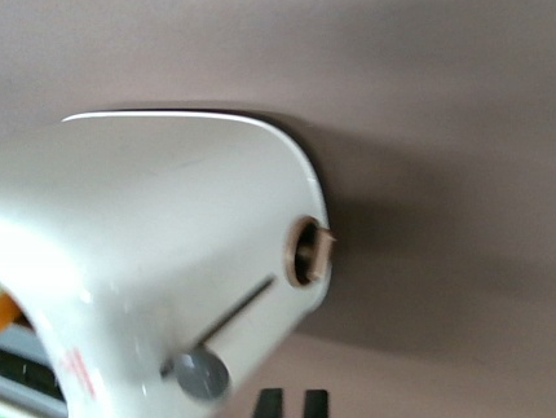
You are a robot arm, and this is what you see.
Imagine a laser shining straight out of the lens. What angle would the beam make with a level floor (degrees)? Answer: 49
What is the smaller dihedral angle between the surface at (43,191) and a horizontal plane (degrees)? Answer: 87
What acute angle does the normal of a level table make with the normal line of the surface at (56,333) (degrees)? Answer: 1
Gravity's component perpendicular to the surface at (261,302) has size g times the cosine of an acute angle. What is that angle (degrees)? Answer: 90
